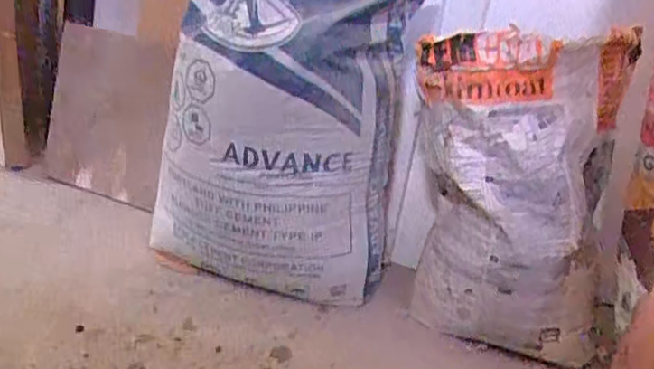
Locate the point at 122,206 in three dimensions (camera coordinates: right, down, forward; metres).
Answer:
(-0.373, 0.040, 1.140)

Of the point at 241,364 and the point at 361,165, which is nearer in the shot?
the point at 241,364

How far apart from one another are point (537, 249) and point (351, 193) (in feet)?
0.829

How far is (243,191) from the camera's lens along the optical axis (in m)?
0.848

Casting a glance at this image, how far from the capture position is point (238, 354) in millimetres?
781

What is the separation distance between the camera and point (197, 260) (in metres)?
0.935

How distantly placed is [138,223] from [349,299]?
470 millimetres

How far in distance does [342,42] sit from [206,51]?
168 millimetres

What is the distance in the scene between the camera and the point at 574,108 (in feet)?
2.459

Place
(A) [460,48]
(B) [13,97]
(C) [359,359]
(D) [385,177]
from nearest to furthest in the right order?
(A) [460,48] → (C) [359,359] → (D) [385,177] → (B) [13,97]

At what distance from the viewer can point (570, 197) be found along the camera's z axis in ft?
2.479

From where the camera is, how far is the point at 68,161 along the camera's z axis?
123.5 centimetres

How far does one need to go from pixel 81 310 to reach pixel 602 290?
0.694 meters

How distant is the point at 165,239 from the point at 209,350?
0.243 meters

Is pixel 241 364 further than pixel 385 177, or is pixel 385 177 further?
pixel 385 177

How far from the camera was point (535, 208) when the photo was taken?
76.4 centimetres

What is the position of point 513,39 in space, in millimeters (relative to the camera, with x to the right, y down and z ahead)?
(215, -167, 727)

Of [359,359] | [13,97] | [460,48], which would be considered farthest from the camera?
[13,97]

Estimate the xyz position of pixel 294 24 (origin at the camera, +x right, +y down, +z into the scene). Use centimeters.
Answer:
(-3.9, -19.1, 75.4)

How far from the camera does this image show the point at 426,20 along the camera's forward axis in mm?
909

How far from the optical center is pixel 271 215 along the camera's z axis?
83.6 centimetres

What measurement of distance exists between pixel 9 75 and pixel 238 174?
1.615 ft

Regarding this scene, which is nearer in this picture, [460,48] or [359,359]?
[460,48]
